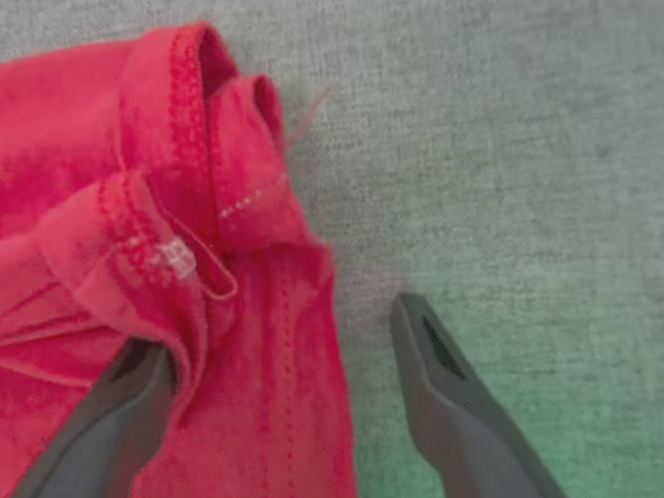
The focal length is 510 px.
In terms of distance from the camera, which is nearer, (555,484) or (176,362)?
(555,484)

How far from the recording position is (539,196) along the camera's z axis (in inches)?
3.90

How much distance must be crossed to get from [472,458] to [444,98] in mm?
66

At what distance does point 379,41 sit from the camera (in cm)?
10.5

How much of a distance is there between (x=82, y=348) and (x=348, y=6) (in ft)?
0.295

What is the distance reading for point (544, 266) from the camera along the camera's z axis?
0.098 metres

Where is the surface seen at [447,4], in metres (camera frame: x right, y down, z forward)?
(0.024, -0.050, 0.105)

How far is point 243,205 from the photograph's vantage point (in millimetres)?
86

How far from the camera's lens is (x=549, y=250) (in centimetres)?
9.8

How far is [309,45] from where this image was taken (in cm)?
10.6

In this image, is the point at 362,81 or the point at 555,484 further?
the point at 362,81

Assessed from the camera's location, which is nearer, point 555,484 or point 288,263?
point 555,484

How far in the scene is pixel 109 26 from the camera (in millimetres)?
111

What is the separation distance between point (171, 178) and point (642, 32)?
9.3 cm

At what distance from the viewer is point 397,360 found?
0.303 ft

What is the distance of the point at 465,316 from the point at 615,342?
0.025m

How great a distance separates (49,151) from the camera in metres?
0.096

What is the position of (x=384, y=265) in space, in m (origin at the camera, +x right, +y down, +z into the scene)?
(0.010, 0.003, 0.100)

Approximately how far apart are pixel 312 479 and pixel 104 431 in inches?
1.64

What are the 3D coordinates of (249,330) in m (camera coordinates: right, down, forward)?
(-0.016, 0.015, 0.096)

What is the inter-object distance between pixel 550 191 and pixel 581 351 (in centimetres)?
2.9
